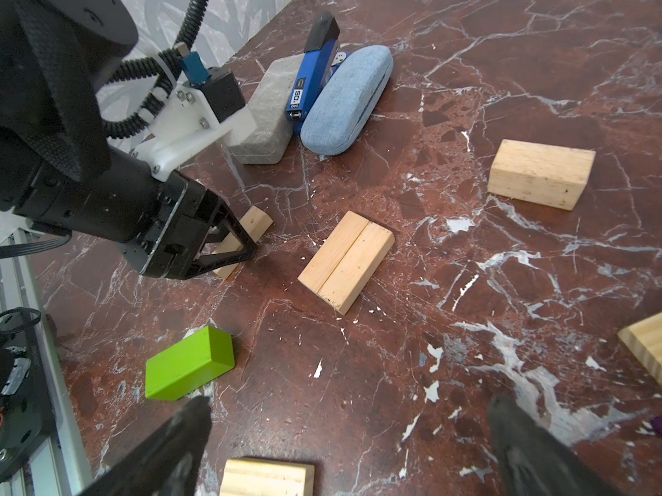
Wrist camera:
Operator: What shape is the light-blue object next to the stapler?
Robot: It is a long oval with rounded ends.
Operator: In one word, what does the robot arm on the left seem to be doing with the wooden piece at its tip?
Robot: Grasping
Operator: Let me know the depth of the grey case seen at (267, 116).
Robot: 0.348 metres
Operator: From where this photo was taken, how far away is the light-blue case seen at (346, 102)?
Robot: 0.301 metres
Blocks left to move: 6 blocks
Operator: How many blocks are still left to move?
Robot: 6 blocks
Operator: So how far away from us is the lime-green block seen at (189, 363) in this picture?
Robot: 0.224 metres
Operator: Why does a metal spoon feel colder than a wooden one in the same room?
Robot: Metal conducts heat away from your hand faster than wood does.
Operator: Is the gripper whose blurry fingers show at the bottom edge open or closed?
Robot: It looks open.
